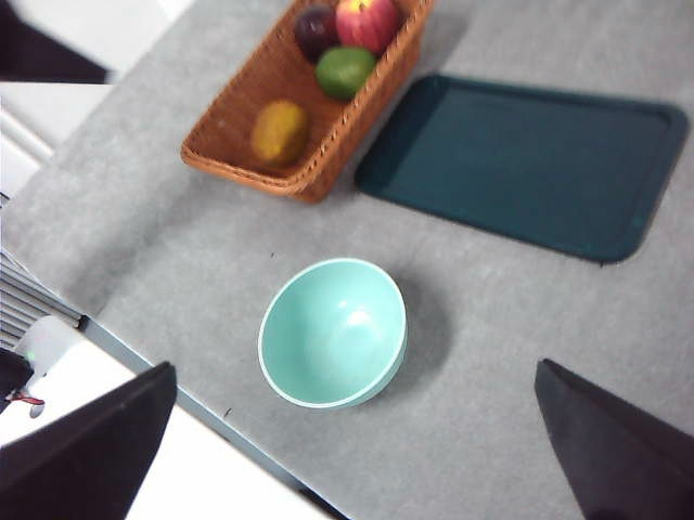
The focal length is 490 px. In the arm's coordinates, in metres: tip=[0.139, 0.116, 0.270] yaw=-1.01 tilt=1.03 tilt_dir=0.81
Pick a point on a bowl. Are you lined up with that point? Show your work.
Bowl: at (332, 330)
Where the gripper would land if it went straight down: (506, 513)
Offset right in the picture: about -0.120 m
Offset up in the picture: about 0.144 m
Picture right, in the arm's axes = (cos(yaw), sin(yaw)) = (cos(-1.01), sin(-1.01)) = (0.532, -0.847)
Picture up, in the arm's axes = (-sin(yaw), cos(yaw)) = (0.847, 0.532)
Move = offset right * picture right + offset up * picture up = -0.120 * (0.532, -0.847) + 0.144 * (0.847, 0.532) = (0.058, 0.178) m
New position = tip + move = (0.139, 0.116) + (0.058, 0.178) = (0.197, 0.294) m
Distance to move = sqrt(0.058^2 + 0.178^2) = 0.187 m
Lined up (within 0.02 m)? 0.187 >= 0.02, so no
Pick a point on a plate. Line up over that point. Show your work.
Plate: at (525, 164)
Where the gripper would land if it went straight down: (506, 513)
Offset right in the picture: about 0.067 m
Offset up in the picture: about 0.277 m
Picture right, in the arm's axes = (cos(yaw), sin(yaw)) = (cos(-1.01), sin(-1.01)) = (0.532, -0.847)
Picture up, in the arm's axes = (-sin(yaw), cos(yaw)) = (0.847, 0.532)
Move = offset right * picture right + offset up * picture up = 0.067 * (0.532, -0.847) + 0.277 * (0.847, 0.532) = (0.270, 0.091) m
New position = tip + move = (0.139, 0.116) + (0.270, 0.091) = (0.409, 0.207) m
Distance to move = sqrt(0.270^2 + 0.091^2) = 0.285 m
Lined up already (within 0.02 m)? 0.285 >= 0.02, so no
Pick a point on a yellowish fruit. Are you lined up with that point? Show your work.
Yellowish fruit: at (278, 132)
Where the gripper would land if it went straight down: (506, 513)
Offset right in the picture: about -0.162 m
Offset up in the picture: about 0.353 m
Picture right, in the arm's axes = (cos(yaw), sin(yaw)) = (cos(-1.01), sin(-1.01)) = (0.532, -0.847)
Picture up, in the arm's axes = (-sin(yaw), cos(yaw)) = (0.847, 0.532)
Move = offset right * picture right + offset up * picture up = -0.162 * (0.532, -0.847) + 0.353 * (0.847, 0.532) = (0.213, 0.325) m
New position = tip + move = (0.139, 0.116) + (0.213, 0.325) = (0.352, 0.441) m
Distance to move = sqrt(0.213^2 + 0.325^2) = 0.389 m
Lined up (within 0.02 m)? 0.389 >= 0.02, so no
